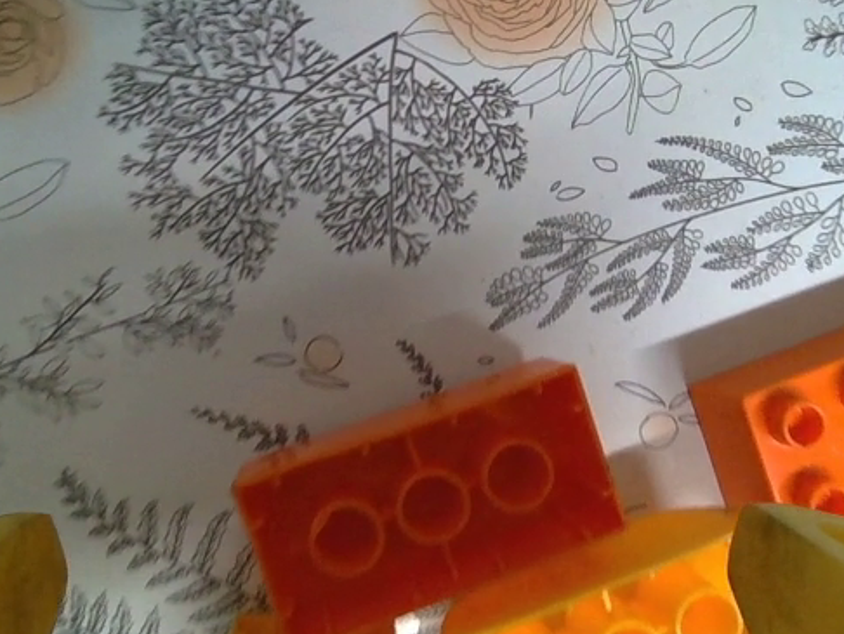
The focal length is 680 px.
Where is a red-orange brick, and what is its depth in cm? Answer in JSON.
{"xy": [429, 509], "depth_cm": 12.0}
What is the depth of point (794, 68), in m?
0.149
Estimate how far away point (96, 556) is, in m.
0.133
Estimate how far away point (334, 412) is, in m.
0.138
